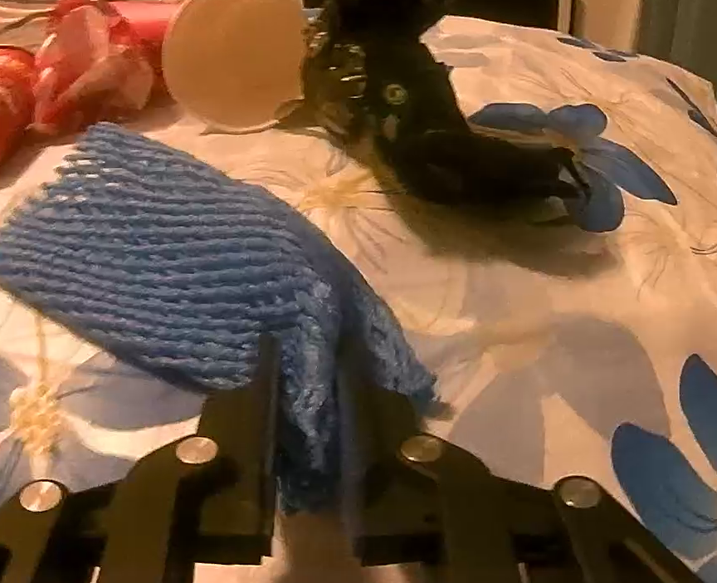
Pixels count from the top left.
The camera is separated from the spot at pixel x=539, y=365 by 5 inches.
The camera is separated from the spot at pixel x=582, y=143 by 9 inches.
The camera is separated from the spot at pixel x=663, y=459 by 5 inches.
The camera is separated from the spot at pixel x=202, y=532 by 3 inches.
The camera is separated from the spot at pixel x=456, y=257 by 6 inches.
